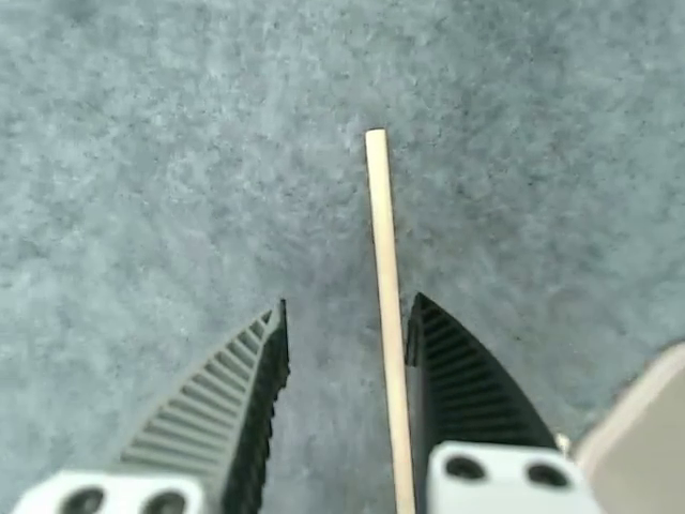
Kindly provide the distance between point (609,451) and point (94,195). I need it in centimetres. Digits only.
18.0
From where this photo was taken, how far away is point (375,389), in centimetres? Digits only.
15.2
Estimate depth: point (609,451). I need it in centimetres. Digits only.
16.4
